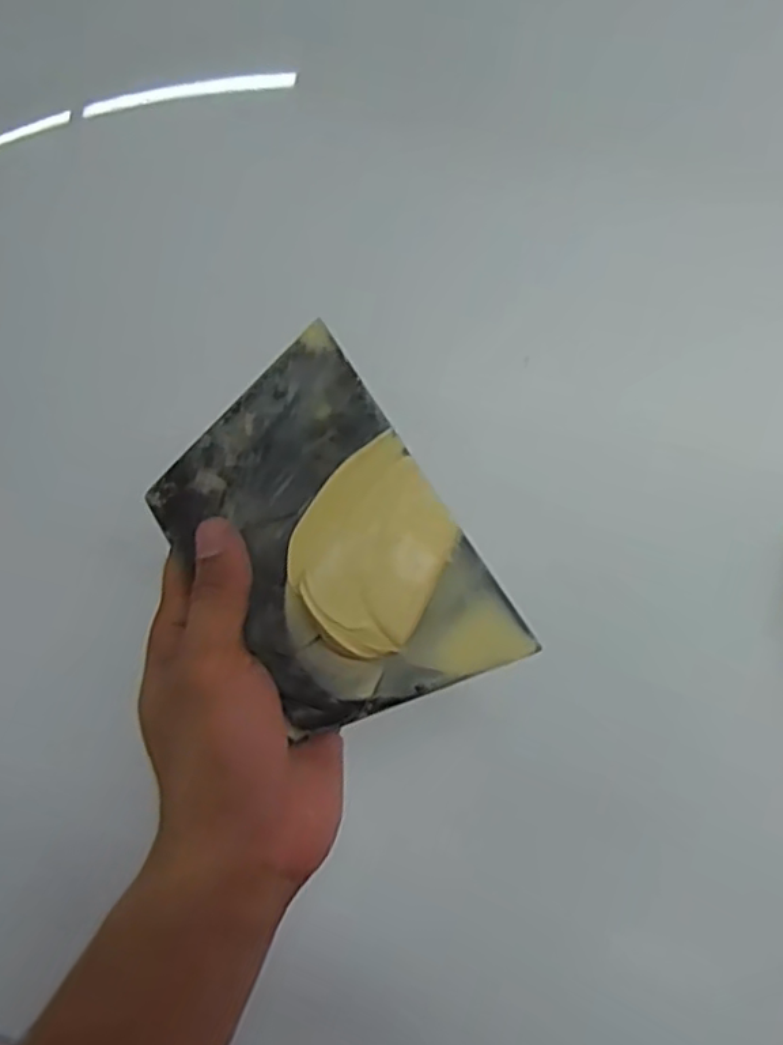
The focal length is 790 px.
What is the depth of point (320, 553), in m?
0.288
